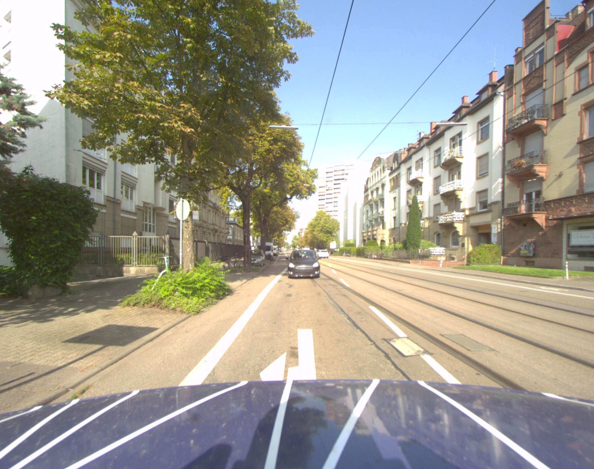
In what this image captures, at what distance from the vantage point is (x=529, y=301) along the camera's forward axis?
27.6ft

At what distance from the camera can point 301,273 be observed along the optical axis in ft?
42.4

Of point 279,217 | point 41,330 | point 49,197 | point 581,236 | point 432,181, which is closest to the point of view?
point 41,330

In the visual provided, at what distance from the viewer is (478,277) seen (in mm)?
16251

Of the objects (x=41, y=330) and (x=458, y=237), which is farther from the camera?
(x=458, y=237)

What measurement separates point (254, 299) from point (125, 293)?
177 inches

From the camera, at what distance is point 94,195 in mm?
16855

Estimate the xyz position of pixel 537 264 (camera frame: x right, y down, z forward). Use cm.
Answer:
(1832, 233, 2000)

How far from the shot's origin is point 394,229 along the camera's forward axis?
45685 millimetres

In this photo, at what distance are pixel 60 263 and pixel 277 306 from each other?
604cm

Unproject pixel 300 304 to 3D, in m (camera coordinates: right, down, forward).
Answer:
(0.08, 2.09, 7.54)

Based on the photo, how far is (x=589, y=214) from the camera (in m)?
16.9

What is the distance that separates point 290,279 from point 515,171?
2079 centimetres

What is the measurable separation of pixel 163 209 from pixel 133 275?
45.5 feet

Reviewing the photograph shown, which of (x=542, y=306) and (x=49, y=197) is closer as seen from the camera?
(x=49, y=197)

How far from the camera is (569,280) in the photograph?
13.5m

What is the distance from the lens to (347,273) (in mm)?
16993

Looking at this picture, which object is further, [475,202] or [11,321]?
[475,202]

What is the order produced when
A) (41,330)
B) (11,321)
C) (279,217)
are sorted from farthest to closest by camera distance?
(279,217) > (11,321) > (41,330)

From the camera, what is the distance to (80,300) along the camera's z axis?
7270 mm

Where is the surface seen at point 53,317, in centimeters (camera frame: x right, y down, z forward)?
(-552, 189, 552)

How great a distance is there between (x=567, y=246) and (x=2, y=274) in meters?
29.5

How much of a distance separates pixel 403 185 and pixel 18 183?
4455cm
